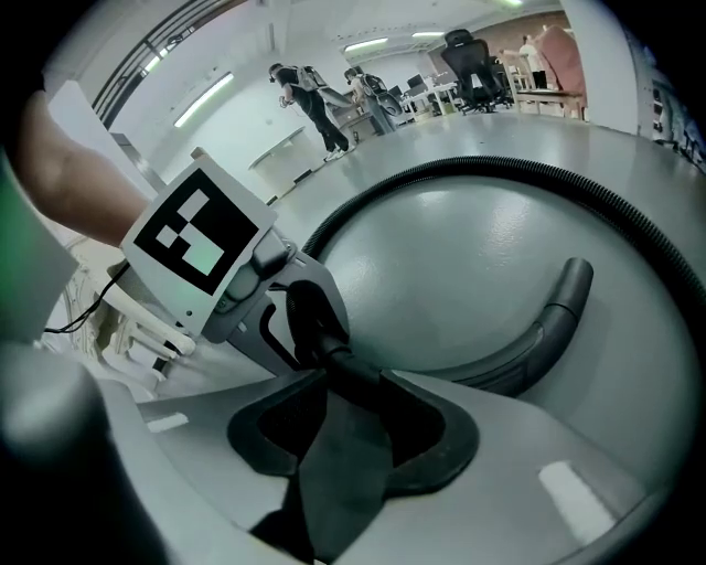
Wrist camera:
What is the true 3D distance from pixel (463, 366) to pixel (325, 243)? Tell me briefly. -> That's roughly 36.4 centimeters.
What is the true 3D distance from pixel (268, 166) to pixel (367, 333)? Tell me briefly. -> That's roughly 325.2 centimeters.
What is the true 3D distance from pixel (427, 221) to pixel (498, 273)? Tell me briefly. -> That's roughly 14.9 centimeters.
